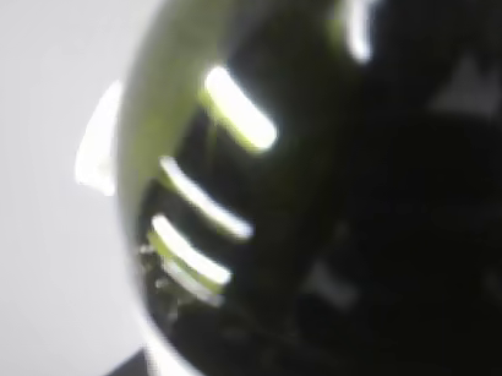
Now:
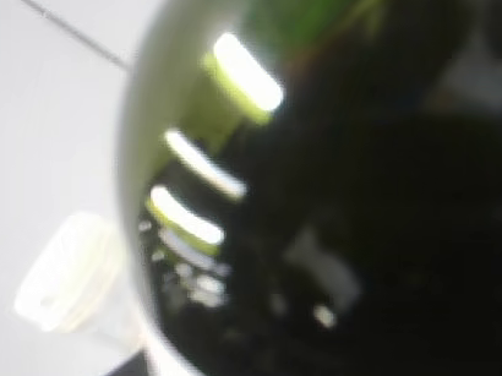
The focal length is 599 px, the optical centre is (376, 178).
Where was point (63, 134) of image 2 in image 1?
[72, 46]
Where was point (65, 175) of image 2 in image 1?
[84, 89]
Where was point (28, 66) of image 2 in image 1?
out of view
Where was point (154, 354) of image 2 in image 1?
on the gripper
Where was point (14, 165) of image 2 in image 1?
[31, 86]
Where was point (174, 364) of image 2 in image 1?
on the gripper
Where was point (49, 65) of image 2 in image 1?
out of view
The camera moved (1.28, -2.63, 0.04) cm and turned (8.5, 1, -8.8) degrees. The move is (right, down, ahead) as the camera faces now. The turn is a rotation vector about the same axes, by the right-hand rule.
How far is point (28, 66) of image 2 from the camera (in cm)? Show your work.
In image 1: out of view, so can't triangulate
Depth ≈ 37.3 cm
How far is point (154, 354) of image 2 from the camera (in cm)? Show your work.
In image 1: it moves with the camera, so can't triangulate
Depth ≈ 9.2 cm
